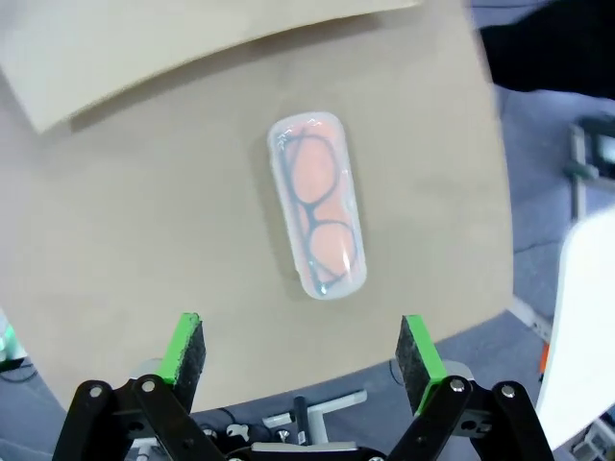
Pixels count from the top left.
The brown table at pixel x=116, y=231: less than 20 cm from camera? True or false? false
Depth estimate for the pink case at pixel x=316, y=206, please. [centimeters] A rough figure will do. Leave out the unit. 31
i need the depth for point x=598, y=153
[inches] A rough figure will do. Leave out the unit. 47
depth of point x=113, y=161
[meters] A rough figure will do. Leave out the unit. 0.27
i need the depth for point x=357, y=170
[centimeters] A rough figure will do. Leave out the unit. 31
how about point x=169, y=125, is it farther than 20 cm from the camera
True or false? true
